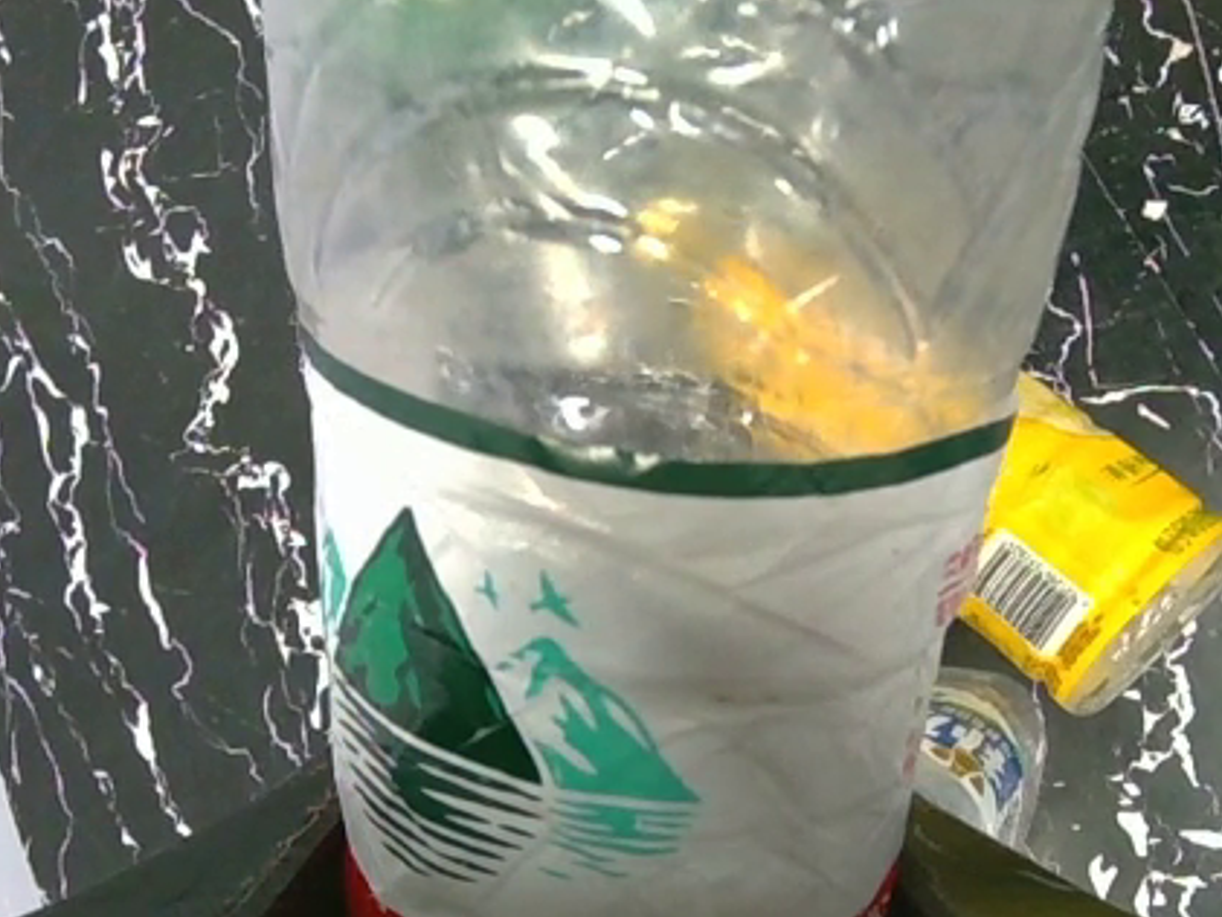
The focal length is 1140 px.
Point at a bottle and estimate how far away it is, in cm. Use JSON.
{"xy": [674, 169], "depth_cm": 6.3}
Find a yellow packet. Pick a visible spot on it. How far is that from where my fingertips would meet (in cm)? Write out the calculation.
Where the fingertips would meet: pixel (602, 726), depth ~ 14.9 cm
Yellow packet: pixel (1107, 555), depth ~ 29.4 cm
Ahead = object depth - fingertip depth = 29.4 - 14.9 = 14.5 cm
Right of the fingertips ~ 13.0 cm
Down from the fingertips ~ -2.5 cm
Distance = sqrt(ahead**2 + right**2 + down**2) = sqrt(14.5**2 + 13.0**2 + (-2.5)**2) = 19.6 cm
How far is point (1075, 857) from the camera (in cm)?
36.1
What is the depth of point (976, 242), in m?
0.07
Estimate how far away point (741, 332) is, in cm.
6.5
